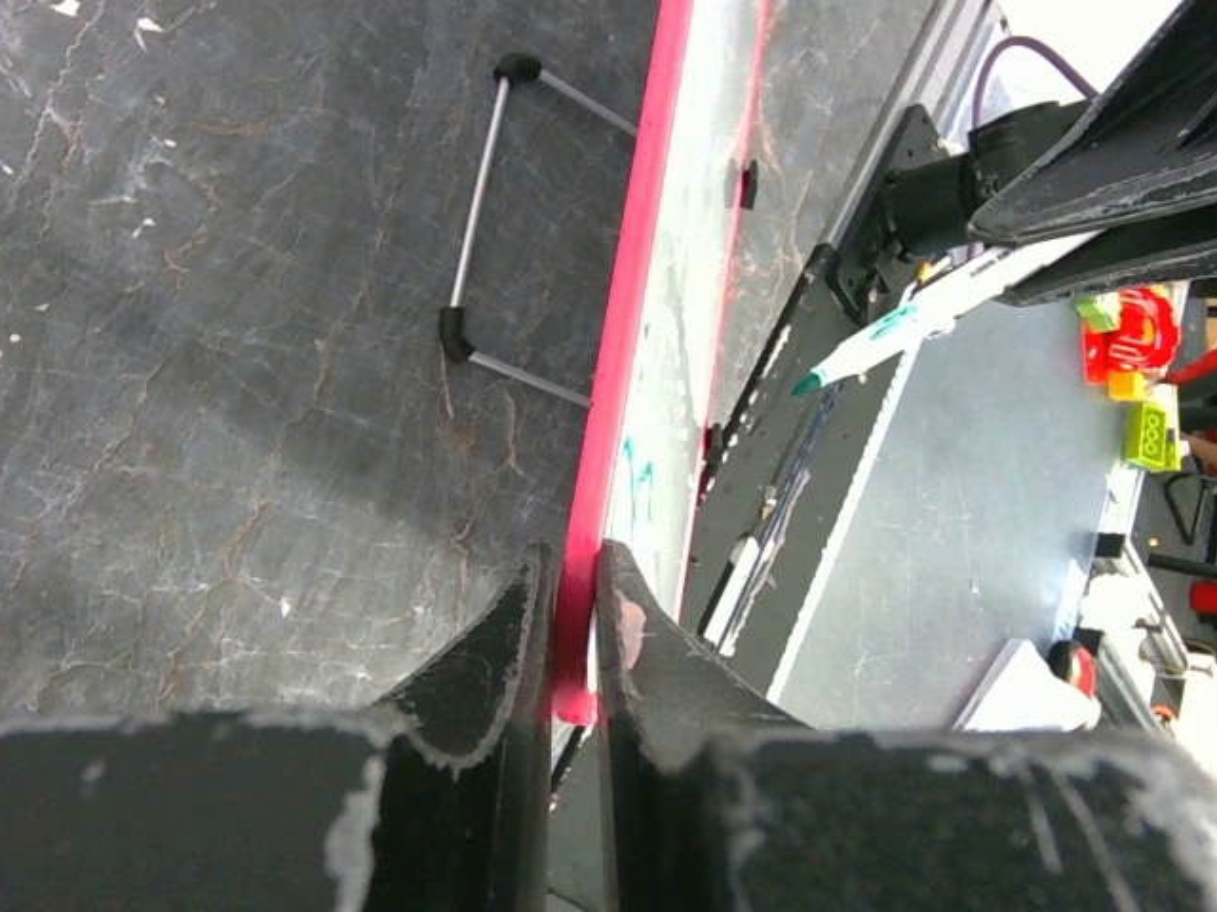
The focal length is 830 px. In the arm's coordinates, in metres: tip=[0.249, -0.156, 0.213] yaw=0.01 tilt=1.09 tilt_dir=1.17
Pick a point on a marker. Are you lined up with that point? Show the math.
Marker: at (938, 303)
Where the gripper would land if it went straight down: (253, 538)
Offset right in the image ≈ 0.083 m
Offset up in the image ≈ 0.055 m
Image right, in the arm's axes = (cos(yaw), sin(yaw)) = (cos(0.01), sin(0.01)) = (1.000, 0.010)
Image up, in the arm's axes = (-sin(yaw), cos(yaw)) = (-0.010, 1.000)
Move = offset right * image right + offset up * image up = 0.083 * (1.000, 0.010) + 0.055 * (-0.010, 1.000) = (0.082, 0.056) m
Goal = tip + move = (0.249, -0.156) + (0.082, 0.056) = (0.331, -0.100) m
Length of the move = sqrt(0.082^2 + 0.056^2) = 0.099 m
Lined up (within 0.02 m)? 0.099 >= 0.02, so no
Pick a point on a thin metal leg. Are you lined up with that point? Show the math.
Thin metal leg: at (580, 99)
Where the gripper would land if it went straight down: (253, 538)
Offset right in the image ≈ 0.158 m
Offset up in the image ≈ 0.222 m
Image right, in the arm's axes = (cos(yaw), sin(yaw)) = (cos(0.01), sin(0.01)) = (1.000, 0.010)
Image up, in the arm's axes = (-sin(yaw), cos(yaw)) = (-0.010, 1.000)
Move = offset right * image right + offset up * image up = 0.158 * (1.000, 0.010) + 0.222 * (-0.010, 1.000) = (0.156, 0.224) m
Goal = tip + move = (0.249, -0.156) + (0.156, 0.224) = (0.405, 0.068) m
Length of the move = sqrt(0.156^2 + 0.224^2) = 0.273 m
Lined up (within 0.02 m)? 0.273 >= 0.02, so no
